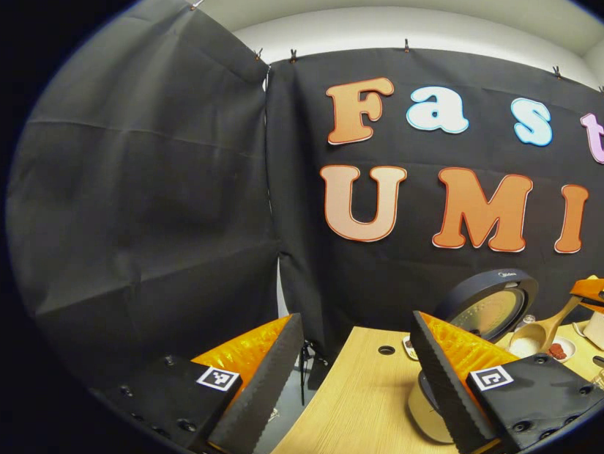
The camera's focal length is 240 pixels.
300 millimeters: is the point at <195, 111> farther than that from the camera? Yes.
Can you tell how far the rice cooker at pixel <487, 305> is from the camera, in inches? 11.4
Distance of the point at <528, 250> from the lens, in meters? 0.536
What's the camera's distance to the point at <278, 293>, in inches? 40.7
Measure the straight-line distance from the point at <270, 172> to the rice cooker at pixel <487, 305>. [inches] 36.4
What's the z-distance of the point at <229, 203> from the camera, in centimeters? 76.5
